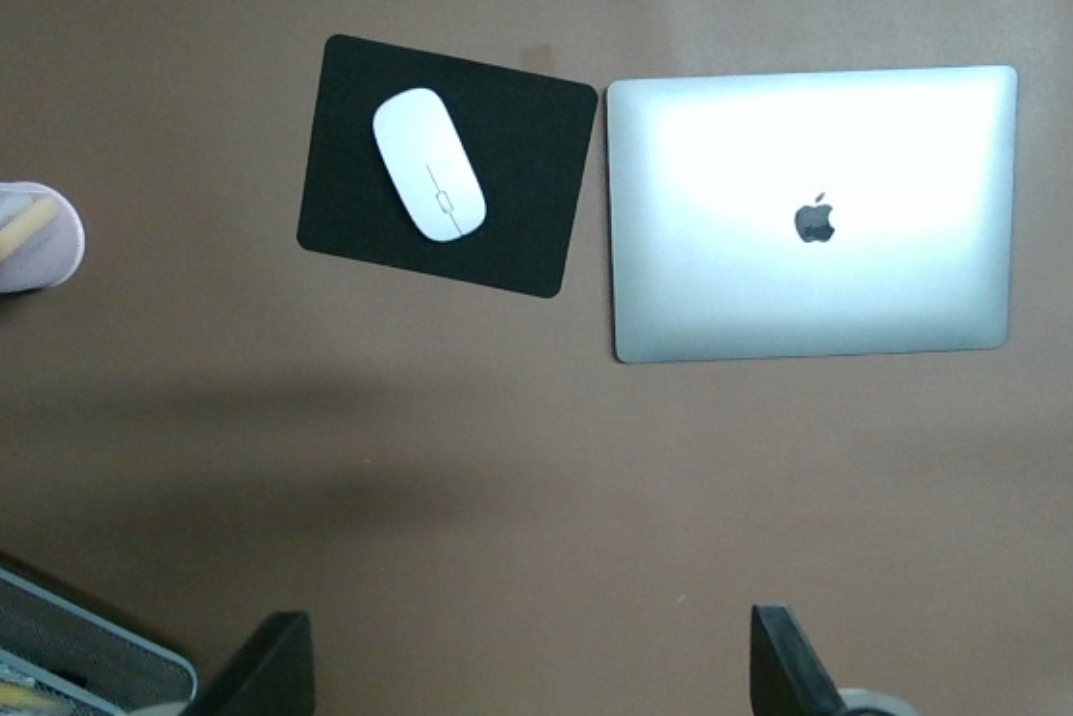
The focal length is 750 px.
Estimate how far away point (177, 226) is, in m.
0.570
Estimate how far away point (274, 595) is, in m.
0.613
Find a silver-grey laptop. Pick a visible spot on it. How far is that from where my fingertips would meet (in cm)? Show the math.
Where the fingertips would meet: at (536, 624), depth ≈ 16.4 cm
Silver-grey laptop: at (800, 214), depth ≈ 56.0 cm
Ahead = object depth − fingertip depth = 56.0 − 16.4 = 39.6 cm
Right of the fingertips ≈ 17.4 cm
Down from the fingertips ≈ -15.9 cm
Distance = √(ahead² + right² + down²) = √(39.6² + 17.4² + (-15.9)²) = 46.1 cm
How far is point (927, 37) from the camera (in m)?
0.545
